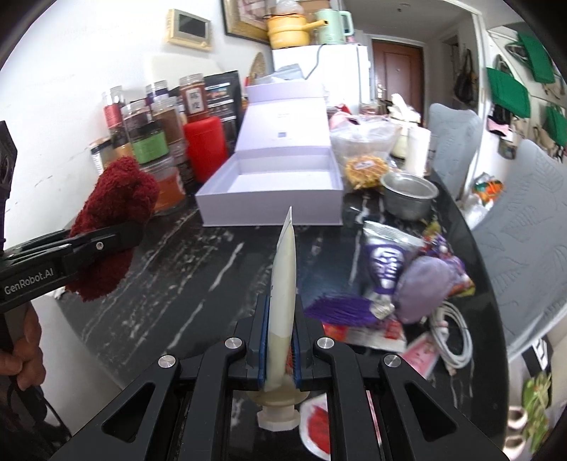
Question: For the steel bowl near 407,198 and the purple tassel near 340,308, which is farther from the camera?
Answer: steel bowl

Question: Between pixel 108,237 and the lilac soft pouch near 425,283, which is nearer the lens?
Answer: pixel 108,237

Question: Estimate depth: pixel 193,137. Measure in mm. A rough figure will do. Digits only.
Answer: 418

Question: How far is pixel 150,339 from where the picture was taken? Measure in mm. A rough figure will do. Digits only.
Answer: 193

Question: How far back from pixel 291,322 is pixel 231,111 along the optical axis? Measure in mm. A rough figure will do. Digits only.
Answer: 415

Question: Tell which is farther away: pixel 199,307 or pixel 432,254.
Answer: pixel 199,307

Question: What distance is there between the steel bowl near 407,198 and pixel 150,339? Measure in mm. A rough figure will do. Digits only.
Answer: 374

